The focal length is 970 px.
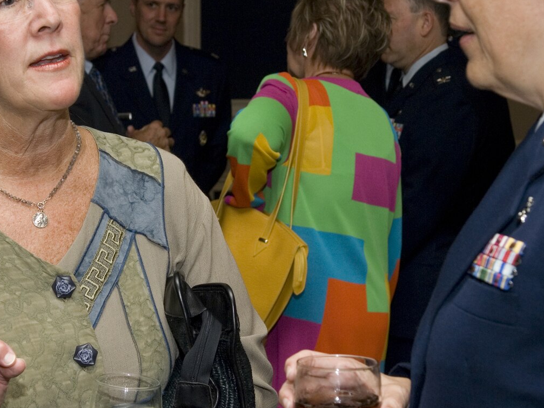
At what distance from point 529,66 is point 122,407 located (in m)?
0.65

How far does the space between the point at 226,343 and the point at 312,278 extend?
4.85 ft

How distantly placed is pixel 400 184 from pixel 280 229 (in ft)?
2.04

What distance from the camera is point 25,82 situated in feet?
4.86

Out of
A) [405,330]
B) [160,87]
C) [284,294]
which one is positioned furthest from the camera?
[160,87]

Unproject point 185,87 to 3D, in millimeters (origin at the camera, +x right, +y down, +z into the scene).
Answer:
(-472, -633, 5239)

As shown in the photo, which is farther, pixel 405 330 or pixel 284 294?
pixel 405 330

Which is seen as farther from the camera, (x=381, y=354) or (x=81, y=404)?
(x=381, y=354)

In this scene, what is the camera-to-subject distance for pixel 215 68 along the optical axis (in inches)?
213

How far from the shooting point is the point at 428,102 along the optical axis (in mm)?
3336

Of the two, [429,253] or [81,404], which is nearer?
[81,404]

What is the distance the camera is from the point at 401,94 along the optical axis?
351 centimetres

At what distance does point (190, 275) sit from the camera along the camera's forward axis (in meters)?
1.59

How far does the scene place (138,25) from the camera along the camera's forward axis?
5295 mm

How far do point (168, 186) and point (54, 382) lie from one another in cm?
38

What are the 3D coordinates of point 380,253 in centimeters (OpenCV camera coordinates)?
(33, 15, 298)

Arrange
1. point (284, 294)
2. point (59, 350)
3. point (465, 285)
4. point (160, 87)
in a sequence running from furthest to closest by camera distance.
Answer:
point (160, 87)
point (284, 294)
point (59, 350)
point (465, 285)

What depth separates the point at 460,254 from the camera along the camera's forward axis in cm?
115

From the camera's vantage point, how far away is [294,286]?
2806 millimetres

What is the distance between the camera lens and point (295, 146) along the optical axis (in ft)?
9.39

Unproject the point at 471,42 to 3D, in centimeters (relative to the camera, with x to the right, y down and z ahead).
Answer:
(25, -20, 122)

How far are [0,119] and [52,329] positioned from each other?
14.1 inches

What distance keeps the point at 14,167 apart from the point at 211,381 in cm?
48
